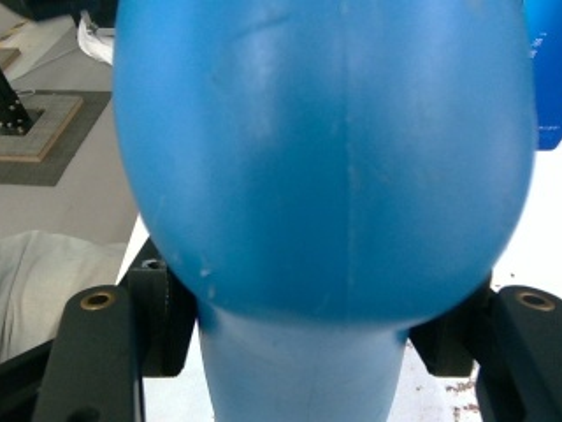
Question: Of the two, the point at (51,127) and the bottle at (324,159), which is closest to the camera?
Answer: The bottle at (324,159) is closer to the camera.

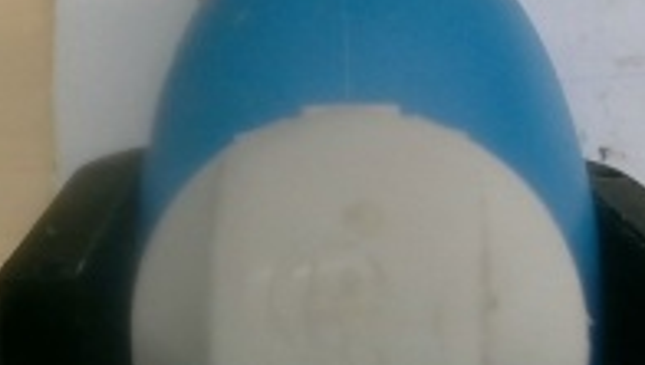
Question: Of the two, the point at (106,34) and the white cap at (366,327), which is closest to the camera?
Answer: The white cap at (366,327) is closer to the camera.

